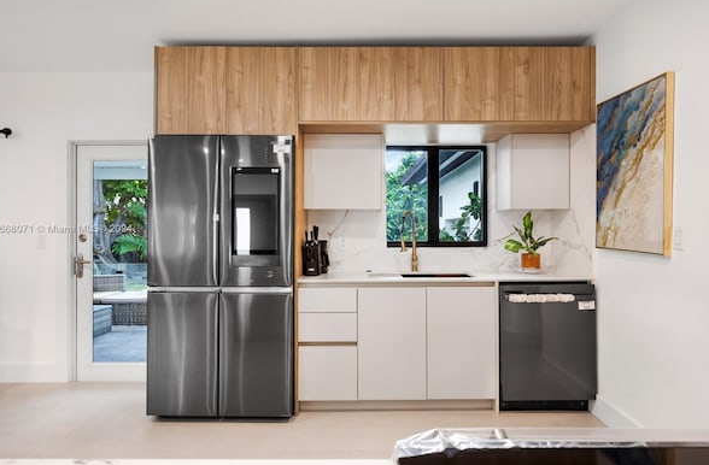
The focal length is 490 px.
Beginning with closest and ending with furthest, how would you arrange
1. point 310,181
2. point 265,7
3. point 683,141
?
1. point 683,141
2. point 265,7
3. point 310,181

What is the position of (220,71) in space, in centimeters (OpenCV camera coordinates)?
(-90, -108, 334)

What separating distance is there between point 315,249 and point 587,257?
190cm

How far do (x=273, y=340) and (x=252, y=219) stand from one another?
792 millimetres

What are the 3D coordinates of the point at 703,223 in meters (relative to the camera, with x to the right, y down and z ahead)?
(1.59, -0.04, 2.22)

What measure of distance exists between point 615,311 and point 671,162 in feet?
3.42

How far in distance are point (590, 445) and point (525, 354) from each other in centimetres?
263

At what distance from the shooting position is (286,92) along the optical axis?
10.9 ft

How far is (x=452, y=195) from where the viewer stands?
4.10 meters

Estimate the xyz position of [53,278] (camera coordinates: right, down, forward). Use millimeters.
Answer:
(-2497, 385, 4162)

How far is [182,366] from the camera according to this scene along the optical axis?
3.23 metres

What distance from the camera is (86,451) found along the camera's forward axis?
9.31 feet

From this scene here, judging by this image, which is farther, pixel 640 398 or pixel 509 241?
pixel 509 241

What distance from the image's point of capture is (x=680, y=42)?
2373 millimetres

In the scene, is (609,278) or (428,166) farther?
(428,166)

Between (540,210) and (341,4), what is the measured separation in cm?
220

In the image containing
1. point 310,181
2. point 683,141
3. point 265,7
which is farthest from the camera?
point 310,181

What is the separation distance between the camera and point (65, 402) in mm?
3634

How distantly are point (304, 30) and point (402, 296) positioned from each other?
1867mm

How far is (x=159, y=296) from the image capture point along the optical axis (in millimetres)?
3223

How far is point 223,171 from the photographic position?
321 centimetres

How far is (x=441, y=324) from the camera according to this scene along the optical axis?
334 centimetres
